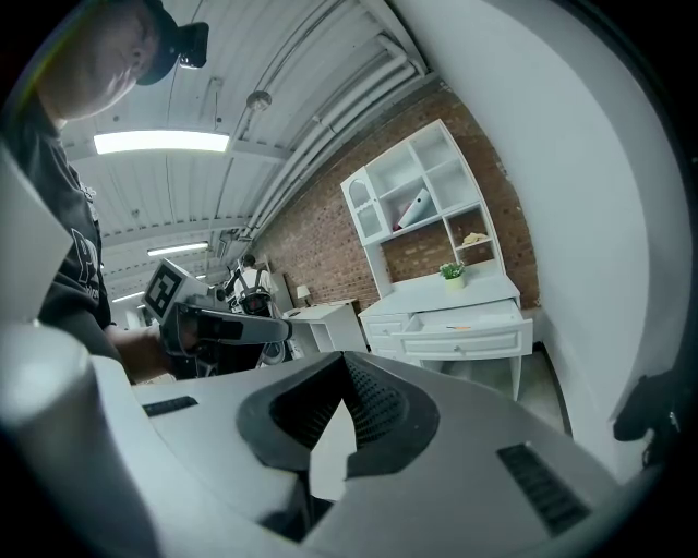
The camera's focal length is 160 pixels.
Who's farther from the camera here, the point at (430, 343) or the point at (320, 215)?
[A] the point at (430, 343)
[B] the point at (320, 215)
B
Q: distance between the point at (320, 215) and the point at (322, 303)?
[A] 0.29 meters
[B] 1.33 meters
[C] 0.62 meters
B
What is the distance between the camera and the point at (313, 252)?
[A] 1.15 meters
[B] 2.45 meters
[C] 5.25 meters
B
